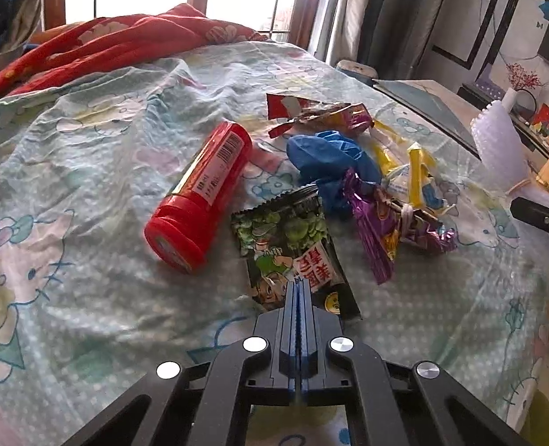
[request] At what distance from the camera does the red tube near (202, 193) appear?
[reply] around 12.2 centimetres
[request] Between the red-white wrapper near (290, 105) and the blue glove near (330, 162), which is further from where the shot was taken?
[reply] the red-white wrapper
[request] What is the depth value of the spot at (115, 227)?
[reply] around 13.4 centimetres
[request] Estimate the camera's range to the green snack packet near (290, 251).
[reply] around 12.8 centimetres
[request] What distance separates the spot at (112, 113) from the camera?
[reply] around 21.5 centimetres
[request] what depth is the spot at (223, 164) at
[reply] around 14.0 centimetres
